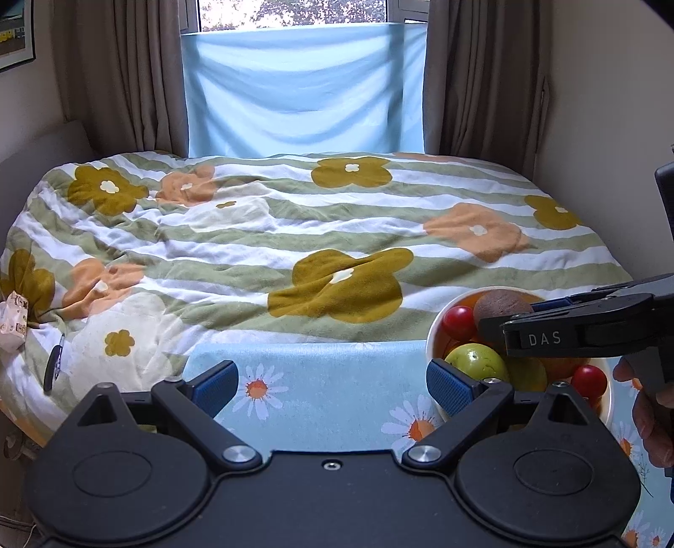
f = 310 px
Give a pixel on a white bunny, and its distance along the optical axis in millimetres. I can't tell, because I don't see any white bunny.
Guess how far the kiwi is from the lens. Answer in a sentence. Its depth is about 222 mm.
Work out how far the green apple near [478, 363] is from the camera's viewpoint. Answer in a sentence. Its depth is about 191 mm.
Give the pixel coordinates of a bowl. [435, 327]
